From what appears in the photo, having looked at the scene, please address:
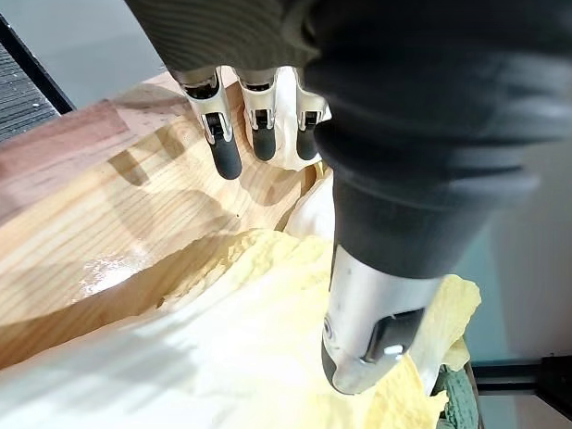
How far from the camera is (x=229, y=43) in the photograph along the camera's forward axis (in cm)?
7.9

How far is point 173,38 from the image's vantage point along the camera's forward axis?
0.08m

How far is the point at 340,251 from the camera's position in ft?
0.27

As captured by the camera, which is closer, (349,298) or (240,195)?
(349,298)

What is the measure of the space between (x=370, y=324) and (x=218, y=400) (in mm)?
121

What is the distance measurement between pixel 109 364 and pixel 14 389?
32 millimetres

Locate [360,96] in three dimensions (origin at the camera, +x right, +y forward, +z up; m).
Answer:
(0.014, 0.055, 0.023)

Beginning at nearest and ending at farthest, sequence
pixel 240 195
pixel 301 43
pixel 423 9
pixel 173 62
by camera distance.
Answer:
pixel 423 9, pixel 301 43, pixel 173 62, pixel 240 195

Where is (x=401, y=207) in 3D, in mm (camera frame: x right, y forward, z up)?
(26, 63, 2)

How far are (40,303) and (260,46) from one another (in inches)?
5.45

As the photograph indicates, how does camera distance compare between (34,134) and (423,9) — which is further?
(34,134)

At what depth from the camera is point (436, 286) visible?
78mm

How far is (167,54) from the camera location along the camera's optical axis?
93mm

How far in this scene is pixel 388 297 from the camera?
0.255 feet

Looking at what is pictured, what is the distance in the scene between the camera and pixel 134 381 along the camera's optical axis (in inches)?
5.14

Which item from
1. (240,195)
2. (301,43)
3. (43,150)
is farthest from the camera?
(240,195)

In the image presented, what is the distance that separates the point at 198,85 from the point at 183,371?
0.470ft

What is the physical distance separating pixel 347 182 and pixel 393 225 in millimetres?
15

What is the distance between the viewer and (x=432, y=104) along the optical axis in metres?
0.05

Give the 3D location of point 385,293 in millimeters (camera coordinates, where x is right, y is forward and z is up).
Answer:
(28, 77, -22)

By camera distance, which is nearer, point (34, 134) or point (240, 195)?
point (34, 134)

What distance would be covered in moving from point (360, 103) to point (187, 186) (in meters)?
0.16

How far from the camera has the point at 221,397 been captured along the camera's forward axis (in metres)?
0.16
